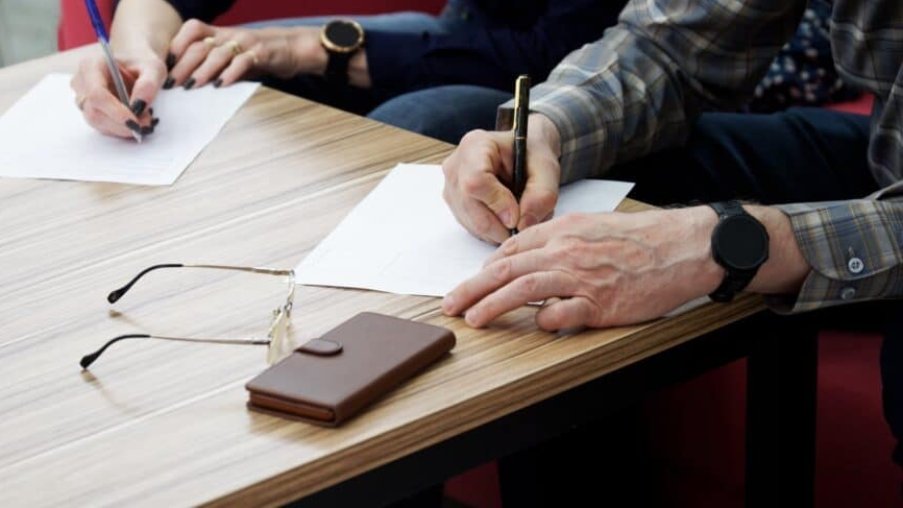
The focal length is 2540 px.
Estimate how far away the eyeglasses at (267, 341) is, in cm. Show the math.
Edge pixels: (81, 357), (285, 339)
True span ≈ 15.8 cm
Apparent span = √((285 - 81)² + (357 - 339)²) = 205 px
Depth = focal length × true span / apparent span = 2540 × 15.8 / 205 = 195.8 cm
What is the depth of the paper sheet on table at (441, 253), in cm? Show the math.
Edge pixels: (295, 276), (633, 185)
True span ≈ 29.0 cm
Apparent span = √((633 - 295)² + (276 - 185)²) = 350 px
Depth = focal length × true span / apparent span = 2540 × 29.0 / 350 = 210.5 cm
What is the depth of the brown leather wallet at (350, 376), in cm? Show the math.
Edge pixels: (247, 403), (455, 337)
True span ≈ 16.2 cm
Apparent span = √((455 - 247)² + (403 - 337)²) = 218 px
Depth = focal length × true span / apparent span = 2540 × 16.2 / 218 = 188.8 cm
